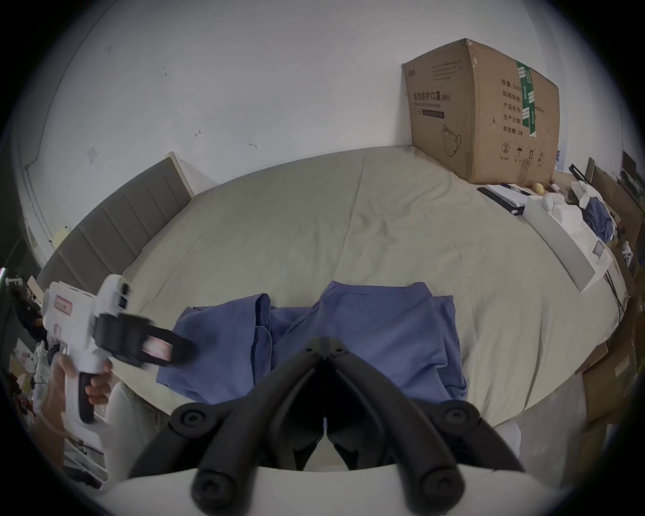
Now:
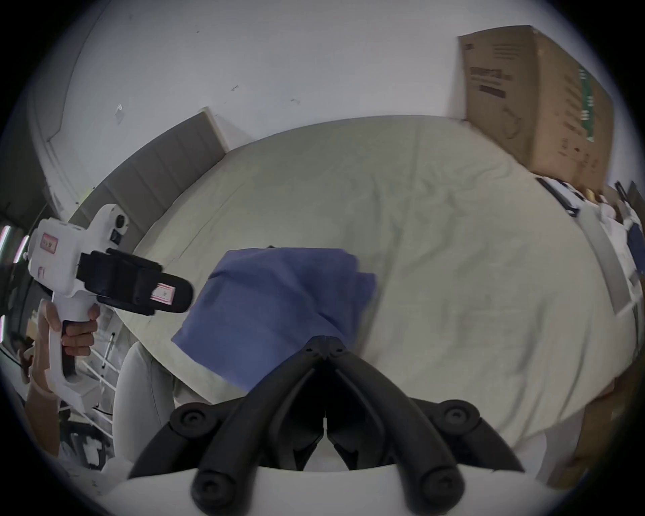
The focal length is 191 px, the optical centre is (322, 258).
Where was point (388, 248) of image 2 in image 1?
[324, 283]
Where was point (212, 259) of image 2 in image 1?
[180, 304]
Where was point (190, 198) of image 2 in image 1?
[159, 245]
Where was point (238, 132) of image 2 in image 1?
[201, 177]
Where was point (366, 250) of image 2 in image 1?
[305, 287]
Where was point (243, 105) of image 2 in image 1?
[205, 151]
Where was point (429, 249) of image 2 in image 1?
[360, 279]
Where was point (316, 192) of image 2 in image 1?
[267, 238]
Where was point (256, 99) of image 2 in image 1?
[217, 144]
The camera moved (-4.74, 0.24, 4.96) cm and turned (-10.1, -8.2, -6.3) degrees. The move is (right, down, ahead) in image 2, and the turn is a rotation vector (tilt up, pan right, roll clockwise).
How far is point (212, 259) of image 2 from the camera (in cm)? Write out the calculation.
Match in image 1: (180, 304)
Lens distortion: too large to triangulate
Depth ≈ 34.9 cm
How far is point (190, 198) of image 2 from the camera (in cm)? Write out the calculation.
Match in image 1: (159, 245)
Lens distortion: too large to triangulate
Depth ≈ 66.3 cm
